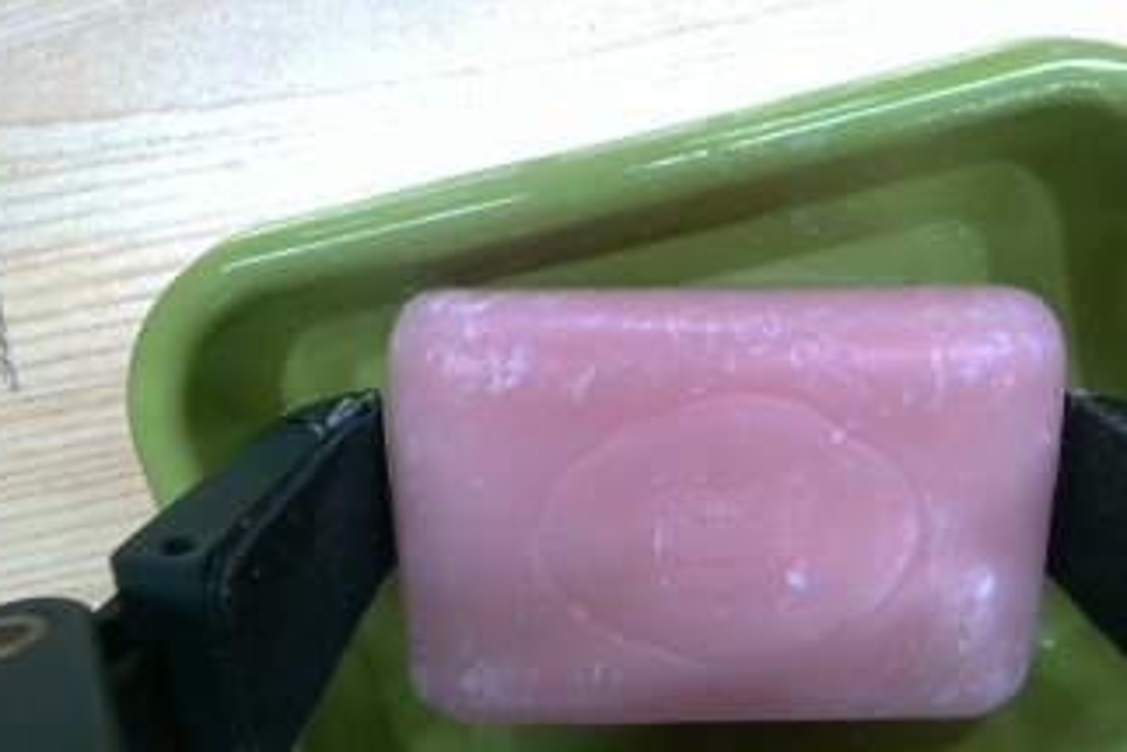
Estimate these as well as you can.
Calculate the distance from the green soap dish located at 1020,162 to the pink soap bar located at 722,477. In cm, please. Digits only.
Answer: 6.3
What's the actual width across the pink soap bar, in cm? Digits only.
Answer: 4.4
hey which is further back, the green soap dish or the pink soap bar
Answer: green soap dish
